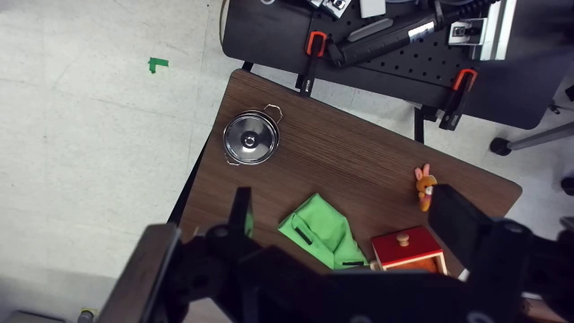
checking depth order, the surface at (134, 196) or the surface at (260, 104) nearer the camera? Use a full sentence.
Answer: Of the two, the surface at (134, 196) and the surface at (260, 104), the one nearest the camera is the surface at (260, 104).
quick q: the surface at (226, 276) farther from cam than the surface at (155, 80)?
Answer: No.
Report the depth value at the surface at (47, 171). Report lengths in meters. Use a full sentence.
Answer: The distance from the camera to the surface at (47, 171) is 1.47 m.
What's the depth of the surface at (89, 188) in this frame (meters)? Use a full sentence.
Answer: Along the camera's viewing axis, the surface at (89, 188) is 1.50 m out.
